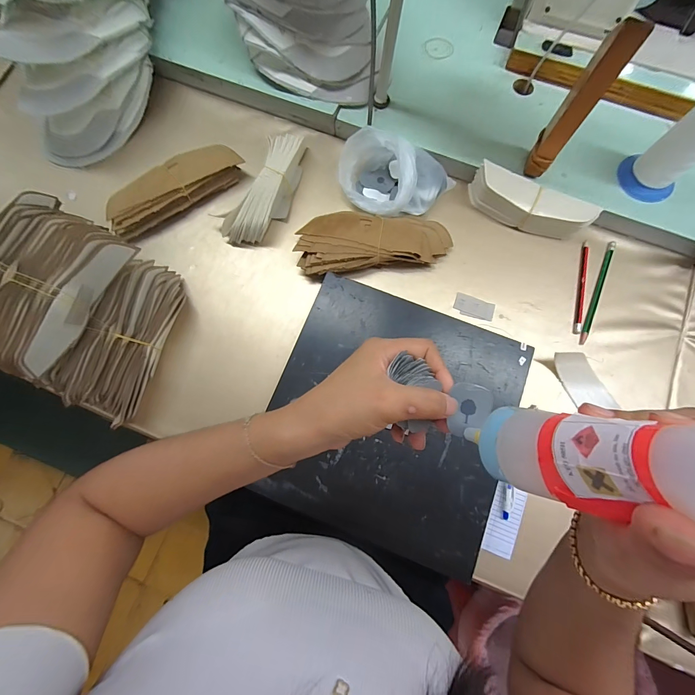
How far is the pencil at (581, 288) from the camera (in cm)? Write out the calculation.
Opposite edges: (586, 242), (576, 335)
Actual size across the line of sight: about 13.6 cm
Size in the image = sqrt((586 - 576)^2 + (335 - 242)^2) = 94 px
Focal length: about 340 px
Distance = focal length * actual size / size in the image = 340 * 13.6 / 94 = 49.2 cm
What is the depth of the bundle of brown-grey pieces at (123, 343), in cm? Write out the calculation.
Opposite edges: (153, 261), (86, 409)
Actual size across the line of sight: about 21.7 cm
Size in the image = sqrt((153 - 86)^2 + (409 - 261)^2) = 162 px
Distance = focal length * actual size / size in the image = 340 * 21.7 / 162 = 45.5 cm
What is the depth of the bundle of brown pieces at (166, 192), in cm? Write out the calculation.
Opposite edges: (110, 228), (241, 156)
Actual size across the line of sight: about 22.5 cm
Size in the image = sqrt((241 - 110)^2 + (228 - 156)^2) = 149 px
Distance = focal length * actual size / size in the image = 340 * 22.5 / 149 = 51.3 cm
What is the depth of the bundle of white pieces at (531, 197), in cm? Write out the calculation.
Opposite edges: (474, 176), (591, 224)
Actual size across the line of sight: about 18.6 cm
Size in the image = sqrt((591 - 474)^2 + (224 - 176)^2) = 126 px
Distance = focal length * actual size / size in the image = 340 * 18.6 / 126 = 50.2 cm
